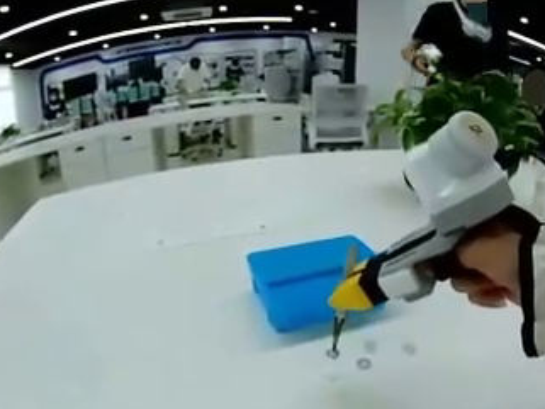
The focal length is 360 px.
Operator: Which is the closer of the two, the point at (x=269, y=335) or the point at (x=374, y=2)?
Robot: the point at (x=269, y=335)
Operator: The point at (x=189, y=212) to the point at (x=269, y=335), how far? Say it as you would aloud.
Robot: forty-five centimetres
Operator: What is the true 3D distance from the point at (x=369, y=61) to the point at (x=277, y=365)? Say it as you would aloud.
Robot: three hundred sixty-six centimetres
Operator: Ranking the point at (x=189, y=212) and the point at (x=362, y=46) by distance from the camera, which comes out farther?
Robot: the point at (x=362, y=46)
